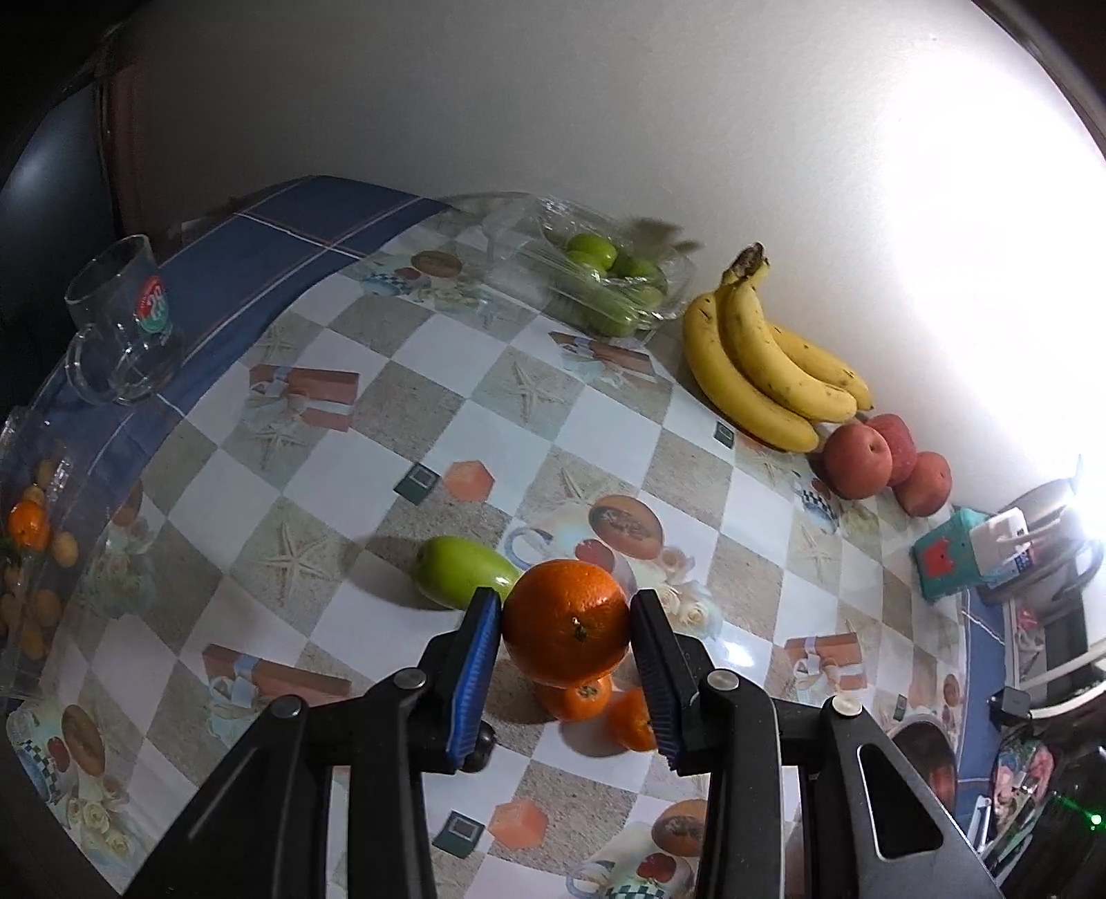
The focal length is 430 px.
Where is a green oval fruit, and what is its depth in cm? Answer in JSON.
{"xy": [451, 566], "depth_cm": 19.7}
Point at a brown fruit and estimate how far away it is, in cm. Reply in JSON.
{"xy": [854, 457], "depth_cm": 32.1}
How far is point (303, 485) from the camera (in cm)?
22.6
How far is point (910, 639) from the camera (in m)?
0.29
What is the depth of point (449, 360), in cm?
29.6
